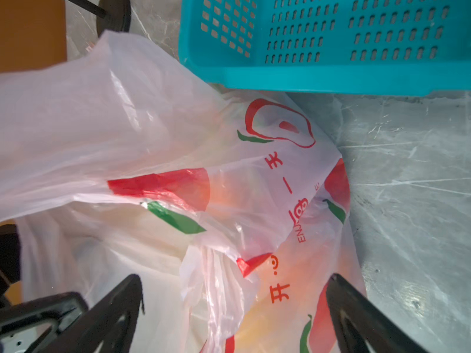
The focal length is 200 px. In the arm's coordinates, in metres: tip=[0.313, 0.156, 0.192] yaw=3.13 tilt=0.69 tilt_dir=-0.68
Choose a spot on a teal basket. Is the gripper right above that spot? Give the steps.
Teal basket: at (366, 47)
Spot straight below the gripper: (248, 267)
Offset right in the picture: about 0.054 m
Offset up in the picture: about 0.161 m
Picture right, in the arm's axes = (cos(yaw), sin(yaw)) = (cos(3.13), sin(3.13)) = (-1.000, 0.012)
Picture up, in the arm's axes = (-sin(yaw), cos(yaw)) = (-0.012, -1.000)
Move = offset right * picture right + offset up * picture up = 0.054 * (-1.000, 0.012) + 0.161 * (-0.012, -1.000) = (-0.056, -0.160) m
Target = tip + move = (0.313, 0.156) + (-0.056, -0.160) = (0.257, -0.004) m
Length of the move = sqrt((-0.056)^2 + (-0.160)^2) = 0.170 m
Lined up (within 0.02 m)? 0.170 >= 0.02, so no
